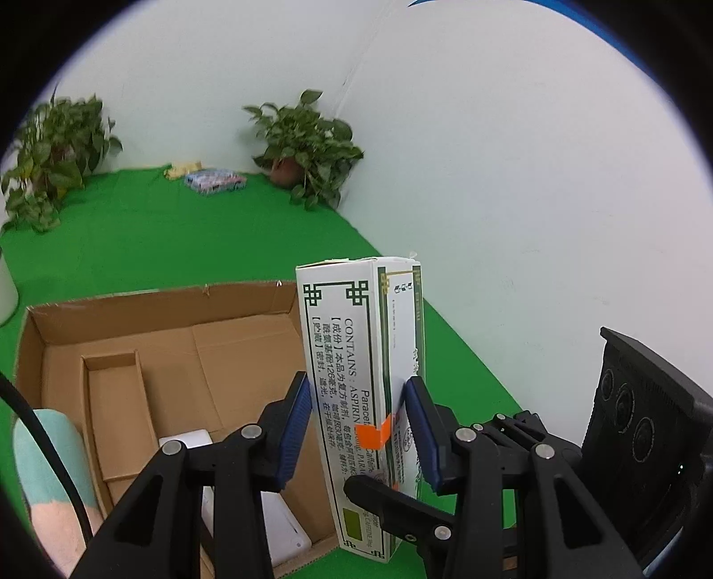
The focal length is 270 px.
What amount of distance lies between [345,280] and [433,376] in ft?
1.514

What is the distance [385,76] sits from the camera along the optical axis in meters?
0.685

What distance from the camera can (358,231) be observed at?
885 mm

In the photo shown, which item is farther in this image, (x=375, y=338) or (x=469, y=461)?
(x=375, y=338)

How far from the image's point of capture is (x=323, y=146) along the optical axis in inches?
30.17

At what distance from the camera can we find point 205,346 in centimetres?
33.1

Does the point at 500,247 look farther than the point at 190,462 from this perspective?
Yes

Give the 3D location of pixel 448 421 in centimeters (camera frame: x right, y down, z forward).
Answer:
(3.1, 3.9, 8.6)

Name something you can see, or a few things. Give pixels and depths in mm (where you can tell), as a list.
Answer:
- open cardboard carton [170,339]: 311 mm
- smaller open cardboard tray [118,414]
- white packet [285,526]: 190 mm
- white-and-green medicine box [357,379]: 101 mm

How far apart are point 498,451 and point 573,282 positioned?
0.547 meters

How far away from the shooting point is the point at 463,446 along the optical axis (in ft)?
0.228

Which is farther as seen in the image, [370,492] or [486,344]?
[486,344]

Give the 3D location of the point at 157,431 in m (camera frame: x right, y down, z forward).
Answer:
(-0.228, 0.138, 0.221)

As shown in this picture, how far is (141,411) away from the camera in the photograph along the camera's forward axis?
0.225 metres

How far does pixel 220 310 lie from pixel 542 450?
15.69 inches

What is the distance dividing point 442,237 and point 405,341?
614 millimetres

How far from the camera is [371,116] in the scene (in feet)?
2.514

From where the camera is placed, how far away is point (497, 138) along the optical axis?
490mm
